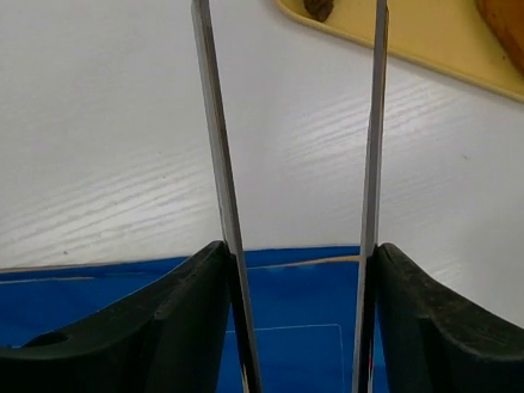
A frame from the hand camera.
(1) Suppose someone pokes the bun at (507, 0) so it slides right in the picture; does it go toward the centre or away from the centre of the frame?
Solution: Away from the centre
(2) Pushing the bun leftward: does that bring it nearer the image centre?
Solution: Yes
